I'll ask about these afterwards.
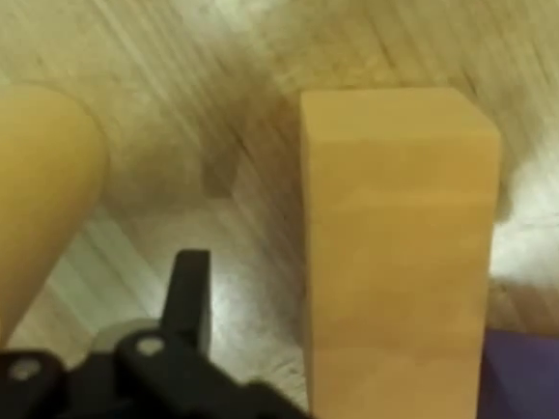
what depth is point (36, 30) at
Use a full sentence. Relative to the camera, point (36, 30) sits at a depth of 16.7 cm.
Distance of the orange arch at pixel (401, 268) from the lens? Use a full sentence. The orange arch at pixel (401, 268) appears at a camera distance of 14.7 cm.
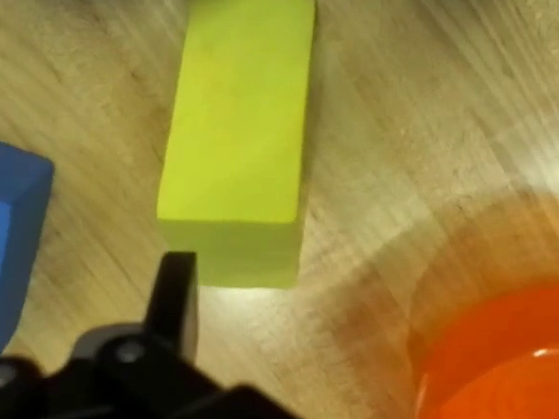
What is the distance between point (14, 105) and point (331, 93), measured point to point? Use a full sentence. The Euclidean distance from point (14, 105) to point (331, 93) measures 10.7 cm.
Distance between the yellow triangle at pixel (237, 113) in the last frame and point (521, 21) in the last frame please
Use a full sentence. The estimated distance from point (521, 21) in the last frame to the yellow triangle at pixel (237, 113) in the last frame is 9.0 cm.
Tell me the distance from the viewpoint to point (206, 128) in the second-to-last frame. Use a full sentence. From the lens, point (206, 128) in the second-to-last frame is about 17.7 cm away.
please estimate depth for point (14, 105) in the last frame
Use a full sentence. Judging by eye, point (14, 105) in the last frame is 23.7 cm from the camera.
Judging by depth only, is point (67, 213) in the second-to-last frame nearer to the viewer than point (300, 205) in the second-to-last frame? yes
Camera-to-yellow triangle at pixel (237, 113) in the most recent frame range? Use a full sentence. The range from the camera to the yellow triangle at pixel (237, 113) in the most recent frame is 19.6 cm.
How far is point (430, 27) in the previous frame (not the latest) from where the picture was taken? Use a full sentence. Seen from the camera, point (430, 27) in the previous frame (not the latest) lies at a depth of 16.7 cm.
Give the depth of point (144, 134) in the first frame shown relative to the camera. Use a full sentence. The distance between the lens and point (144, 134) in the first frame shown is 17.8 cm.
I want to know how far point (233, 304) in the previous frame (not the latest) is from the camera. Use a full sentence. The range from the camera to point (233, 304) in the previous frame (not the latest) is 19.6 cm.
